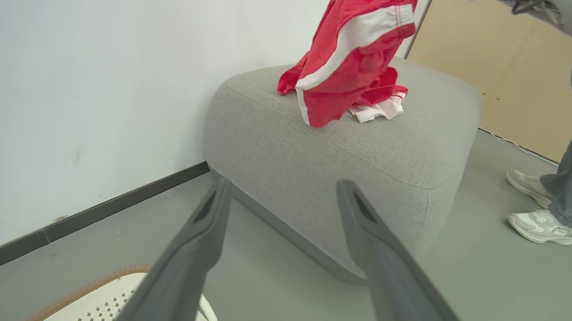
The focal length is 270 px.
Operator: What distance separates the seat near (376, 146) from the camera? No need to be exact. Tell me briefly.
Robot: Around 46 cm.
Operator: How far back from the lens is the clothing near (360, 44)? No need to be exact. Tell me briefly.
Robot: 30 cm, roughly.
Operator: Need depth of the spot at (353, 42) from the camera. No need to be exact. Tell me briefly.
Robot: 30 cm, roughly.
